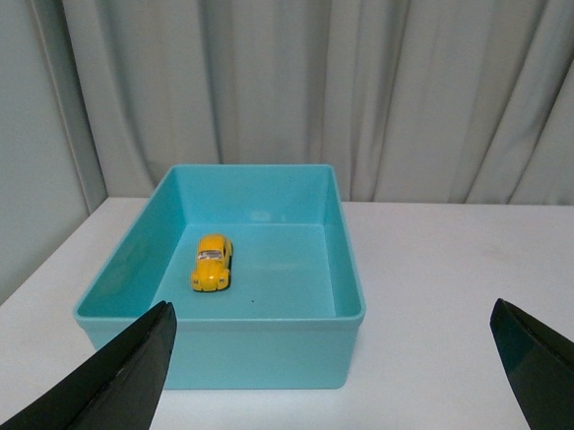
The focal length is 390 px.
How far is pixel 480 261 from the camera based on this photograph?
0.544 meters

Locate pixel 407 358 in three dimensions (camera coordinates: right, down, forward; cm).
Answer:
(12.3, 14.7, 39.7)

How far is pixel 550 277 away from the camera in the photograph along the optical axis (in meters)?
0.512

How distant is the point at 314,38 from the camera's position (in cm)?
54.9

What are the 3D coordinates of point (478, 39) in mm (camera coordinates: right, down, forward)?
(260, -237, 528)

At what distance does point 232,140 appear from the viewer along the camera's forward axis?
0.634 metres

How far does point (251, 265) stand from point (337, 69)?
29.8 centimetres

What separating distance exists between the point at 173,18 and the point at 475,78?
0.424m

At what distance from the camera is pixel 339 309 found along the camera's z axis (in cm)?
41.6

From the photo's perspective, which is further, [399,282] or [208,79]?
[208,79]

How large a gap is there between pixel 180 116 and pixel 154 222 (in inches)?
7.37

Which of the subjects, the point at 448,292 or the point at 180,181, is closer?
the point at 448,292

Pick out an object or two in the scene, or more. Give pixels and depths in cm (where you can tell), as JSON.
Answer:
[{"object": "small glossy yellow beetle toy", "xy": [212, 262], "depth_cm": 47.5}, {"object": "rectangular turquoise plastic bin", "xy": [264, 349]}]

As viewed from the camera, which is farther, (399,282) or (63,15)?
(63,15)

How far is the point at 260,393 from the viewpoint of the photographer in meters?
0.363

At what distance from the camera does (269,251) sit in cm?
56.1

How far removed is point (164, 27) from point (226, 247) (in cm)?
30.9

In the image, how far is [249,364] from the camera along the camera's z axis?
1.130ft
